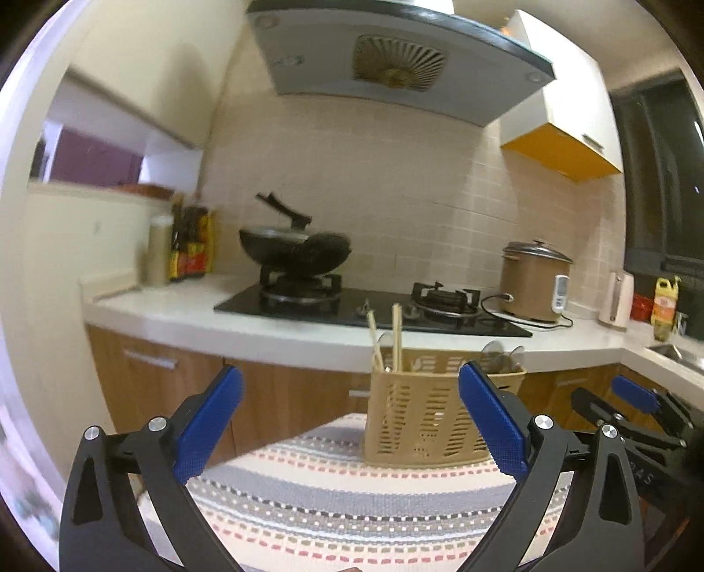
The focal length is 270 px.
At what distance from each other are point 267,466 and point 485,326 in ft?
1.801

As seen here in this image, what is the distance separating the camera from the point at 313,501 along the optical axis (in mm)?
232

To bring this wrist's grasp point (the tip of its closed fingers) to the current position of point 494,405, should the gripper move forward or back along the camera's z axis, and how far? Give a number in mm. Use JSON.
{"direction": "back", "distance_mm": 54}

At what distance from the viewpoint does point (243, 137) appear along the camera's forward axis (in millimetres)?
892

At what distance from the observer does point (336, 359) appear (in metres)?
0.430

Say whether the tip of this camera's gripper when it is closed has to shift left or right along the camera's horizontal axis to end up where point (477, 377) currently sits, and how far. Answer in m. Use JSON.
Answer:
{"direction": "right", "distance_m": 0.049}

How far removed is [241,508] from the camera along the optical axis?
203 mm

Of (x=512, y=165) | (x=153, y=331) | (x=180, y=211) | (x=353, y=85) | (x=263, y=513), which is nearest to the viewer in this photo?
(x=263, y=513)

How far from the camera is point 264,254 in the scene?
61.9 centimetres

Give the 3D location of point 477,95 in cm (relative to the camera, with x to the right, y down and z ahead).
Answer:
(45.9, -71.6, 71.9)

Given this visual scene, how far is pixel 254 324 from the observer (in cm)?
46.1

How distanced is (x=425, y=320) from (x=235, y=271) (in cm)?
74.2

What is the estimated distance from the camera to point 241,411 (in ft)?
1.520

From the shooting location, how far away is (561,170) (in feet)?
3.072

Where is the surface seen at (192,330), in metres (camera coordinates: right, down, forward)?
(-0.278, 0.067, 0.411)

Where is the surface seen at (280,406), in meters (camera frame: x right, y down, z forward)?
(-0.132, 0.214, 0.463)

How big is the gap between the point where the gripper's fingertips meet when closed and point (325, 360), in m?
0.311

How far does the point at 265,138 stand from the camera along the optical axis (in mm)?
901

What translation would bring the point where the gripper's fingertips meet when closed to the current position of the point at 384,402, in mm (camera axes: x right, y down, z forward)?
(36, 87, 147)

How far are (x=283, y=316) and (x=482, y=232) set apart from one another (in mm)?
886

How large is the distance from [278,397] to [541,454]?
47.5 cm

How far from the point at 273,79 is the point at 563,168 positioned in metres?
1.345

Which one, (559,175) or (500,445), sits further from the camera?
(559,175)

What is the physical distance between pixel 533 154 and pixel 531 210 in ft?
0.882

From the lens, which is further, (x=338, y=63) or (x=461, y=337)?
(x=338, y=63)

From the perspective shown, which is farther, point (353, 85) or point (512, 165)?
point (512, 165)

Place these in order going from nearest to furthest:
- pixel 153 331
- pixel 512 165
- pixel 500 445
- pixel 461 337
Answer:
1. pixel 500 445
2. pixel 153 331
3. pixel 461 337
4. pixel 512 165
